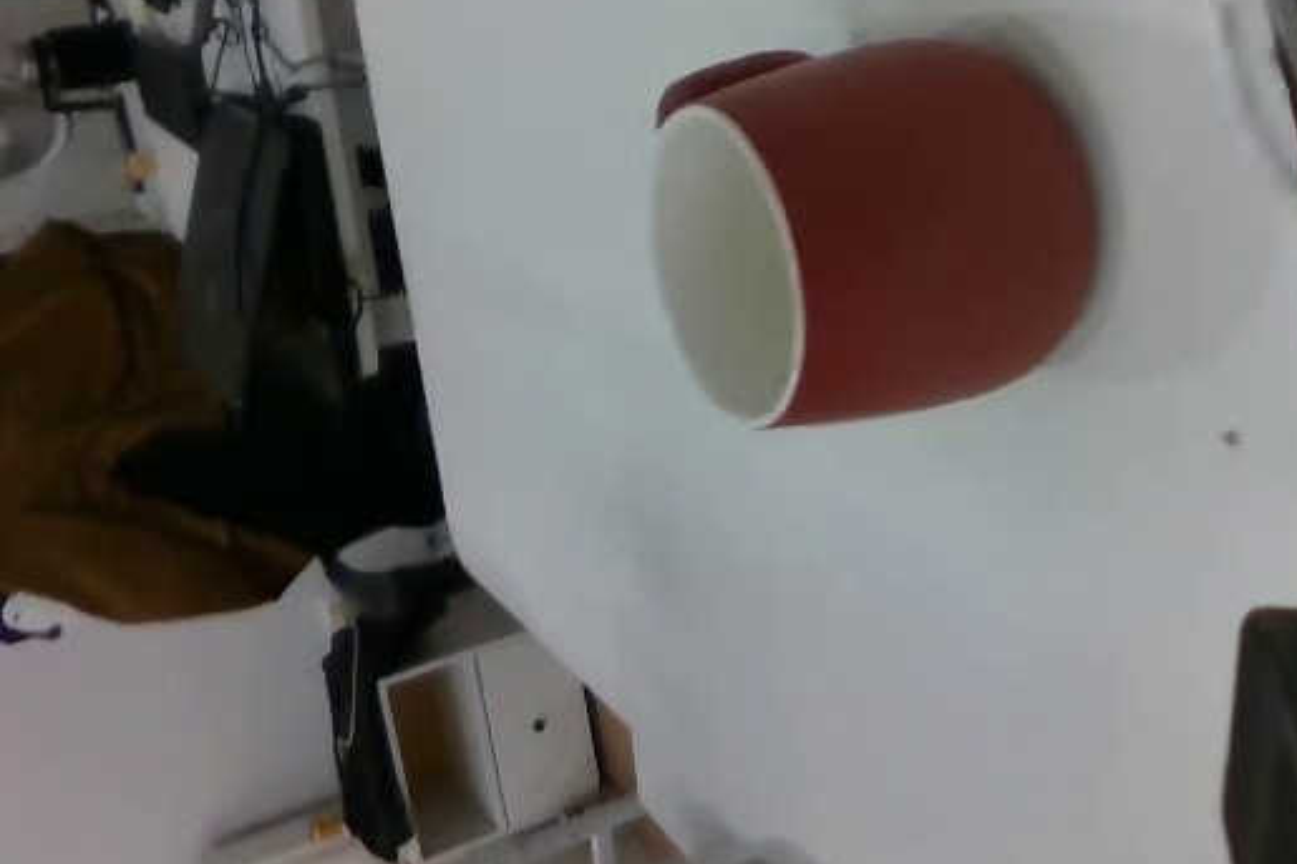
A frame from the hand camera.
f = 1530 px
Query: How far does the camera sit from the red cup in cm? Leave out the unit.
Result: 33.7
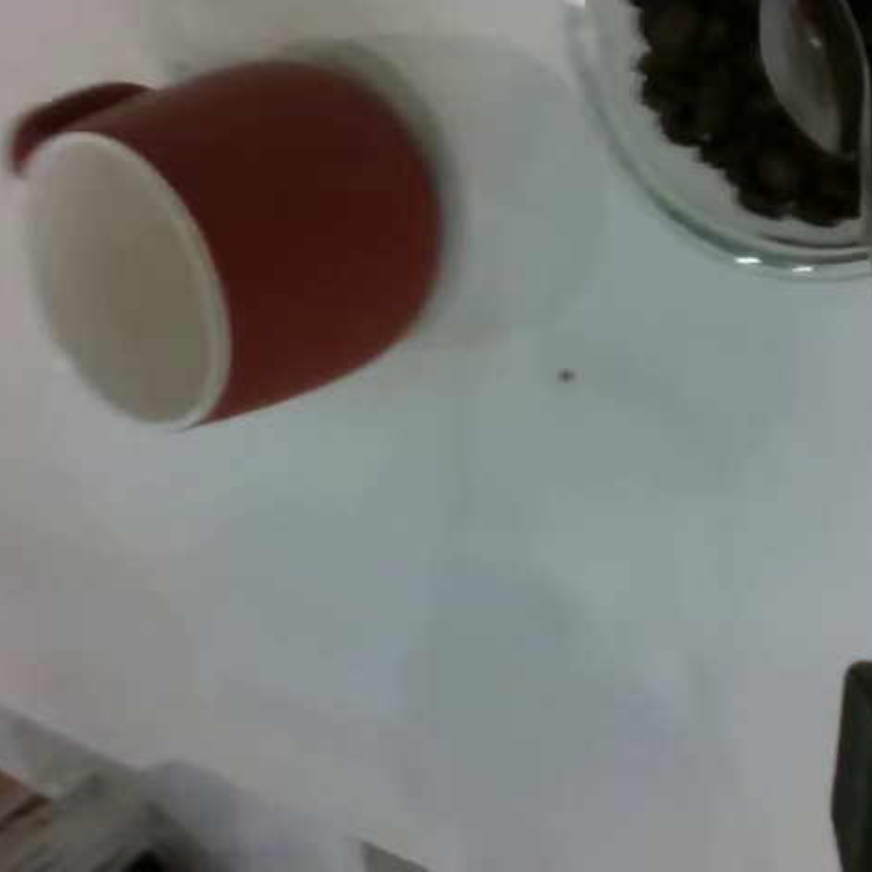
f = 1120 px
Query: How far does the camera sit from the stray bean in cm? Leave out the unit.
Result: 33.1
